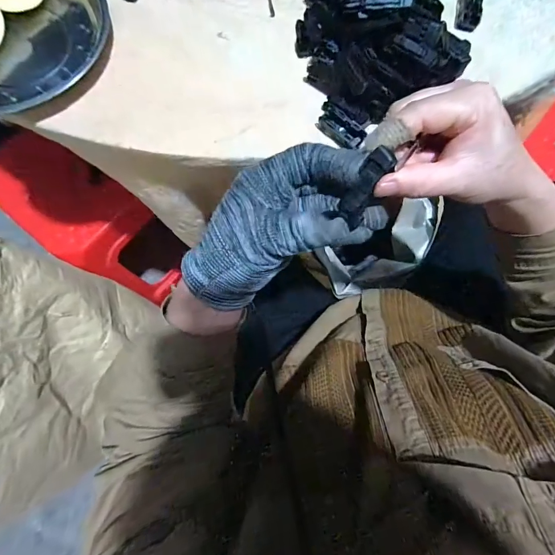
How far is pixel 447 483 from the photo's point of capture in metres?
0.185

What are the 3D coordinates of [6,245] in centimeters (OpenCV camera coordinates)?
(-33.4, -4.3, 47.5)

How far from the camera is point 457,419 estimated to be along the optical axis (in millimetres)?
234

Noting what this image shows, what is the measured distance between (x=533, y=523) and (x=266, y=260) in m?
0.182

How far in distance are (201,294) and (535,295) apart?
0.892ft

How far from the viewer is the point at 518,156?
0.190 metres

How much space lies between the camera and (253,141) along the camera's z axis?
1.097ft

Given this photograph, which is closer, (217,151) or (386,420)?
(386,420)

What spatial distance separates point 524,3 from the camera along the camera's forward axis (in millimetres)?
347

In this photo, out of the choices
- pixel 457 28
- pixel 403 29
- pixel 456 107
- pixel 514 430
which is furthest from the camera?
pixel 457 28

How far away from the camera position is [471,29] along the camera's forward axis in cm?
33.8

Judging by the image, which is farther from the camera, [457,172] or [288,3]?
[288,3]

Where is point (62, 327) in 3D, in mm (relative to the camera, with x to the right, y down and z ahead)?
(-312, 70, 563)

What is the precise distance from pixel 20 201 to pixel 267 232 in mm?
680

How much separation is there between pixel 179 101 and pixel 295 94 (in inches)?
4.58

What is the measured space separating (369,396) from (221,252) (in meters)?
0.159

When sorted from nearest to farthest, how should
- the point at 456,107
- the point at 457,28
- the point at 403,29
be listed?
the point at 456,107, the point at 403,29, the point at 457,28

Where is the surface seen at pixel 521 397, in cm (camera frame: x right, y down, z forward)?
(16.6, 8.1, 22.8)

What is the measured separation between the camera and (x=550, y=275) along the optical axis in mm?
258

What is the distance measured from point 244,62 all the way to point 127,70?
11.8 cm

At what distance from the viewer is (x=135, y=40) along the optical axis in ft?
1.206

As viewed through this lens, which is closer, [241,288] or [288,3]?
[241,288]

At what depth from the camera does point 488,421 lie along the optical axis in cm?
22.5
